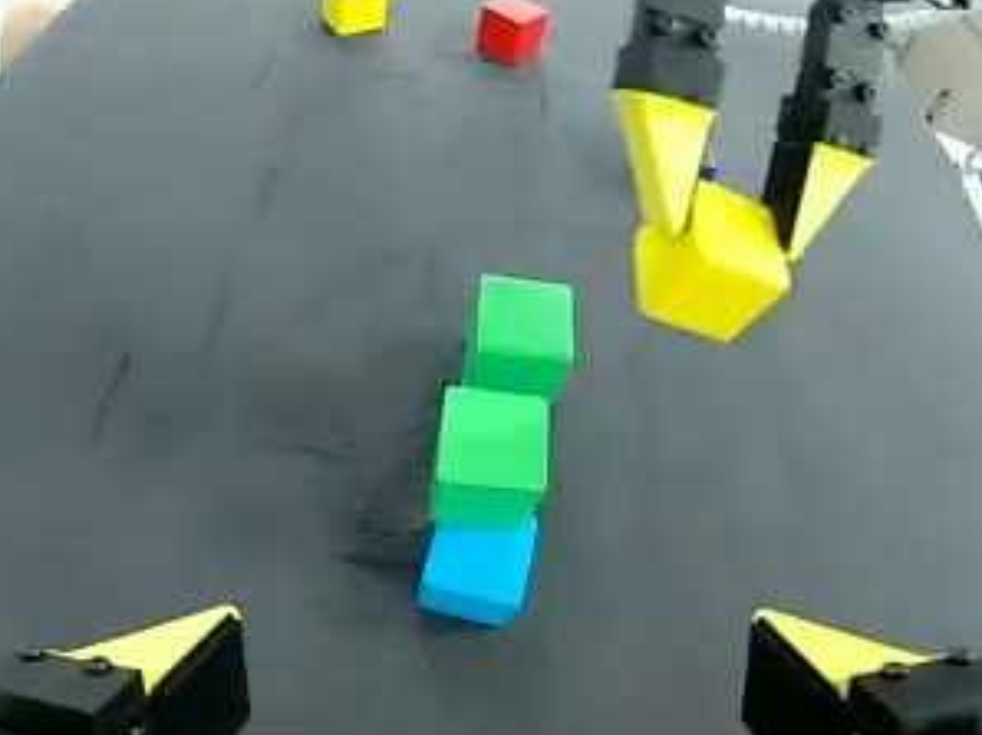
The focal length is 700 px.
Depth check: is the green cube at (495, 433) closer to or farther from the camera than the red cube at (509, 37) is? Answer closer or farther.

closer

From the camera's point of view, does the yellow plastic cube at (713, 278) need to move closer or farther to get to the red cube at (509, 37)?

farther

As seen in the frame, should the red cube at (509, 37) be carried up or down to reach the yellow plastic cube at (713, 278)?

down

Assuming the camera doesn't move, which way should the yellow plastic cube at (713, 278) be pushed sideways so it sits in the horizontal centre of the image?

left

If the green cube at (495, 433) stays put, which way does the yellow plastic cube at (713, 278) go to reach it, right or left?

left

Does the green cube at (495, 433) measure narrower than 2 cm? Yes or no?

no

